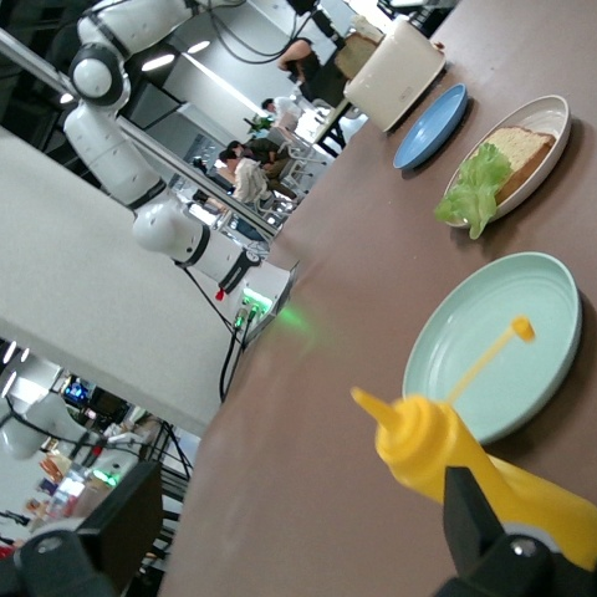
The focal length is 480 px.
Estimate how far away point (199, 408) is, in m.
1.273
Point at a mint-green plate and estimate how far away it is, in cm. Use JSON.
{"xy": [530, 285], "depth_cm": 45.1}
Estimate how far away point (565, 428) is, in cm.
34.1
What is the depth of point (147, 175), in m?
1.110
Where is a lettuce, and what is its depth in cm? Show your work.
Position in the image: (469, 199)
Edge pixels: (459, 220), (499, 151)
Size in pixels = √((499 − 459)² + (220 − 151)²) = 80 px
True size ≈ 9.5 cm
Depth = focal length × true size / size in pixels = 480 × 9.5 / 80 = 57.0 cm
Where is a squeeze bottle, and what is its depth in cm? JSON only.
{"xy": [423, 438], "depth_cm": 23.2}
